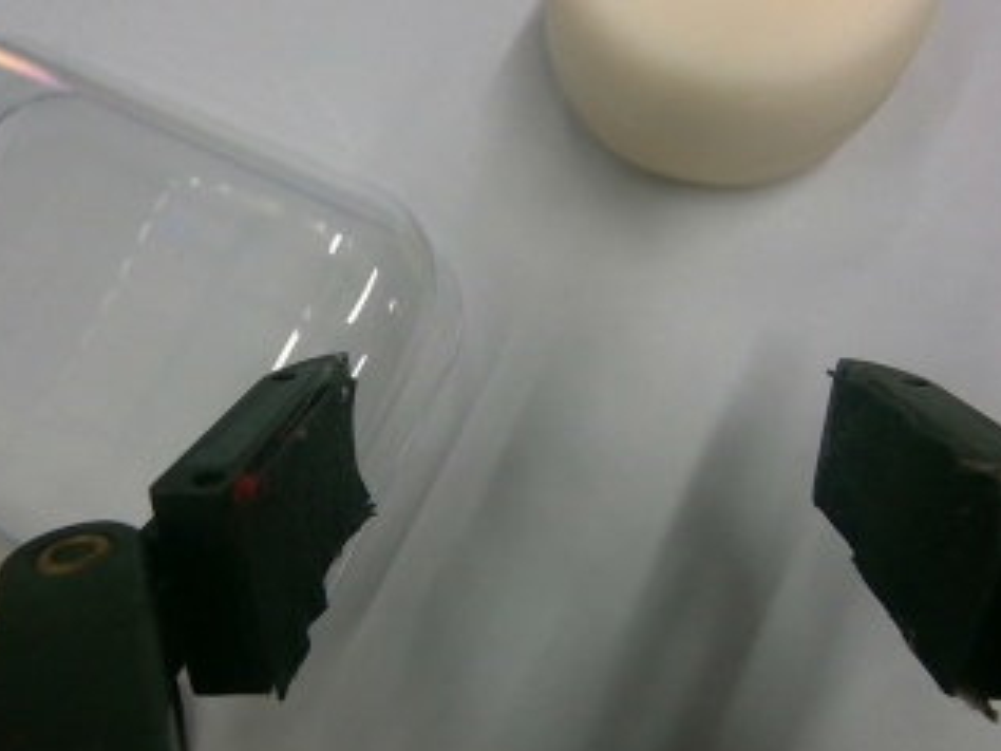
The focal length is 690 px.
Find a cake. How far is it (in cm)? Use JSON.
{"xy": [739, 71], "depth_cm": 10.3}
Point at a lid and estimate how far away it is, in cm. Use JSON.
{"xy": [125, 315], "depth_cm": 15.2}
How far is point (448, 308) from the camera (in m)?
0.141
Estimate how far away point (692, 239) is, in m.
0.137
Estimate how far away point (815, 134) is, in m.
0.114
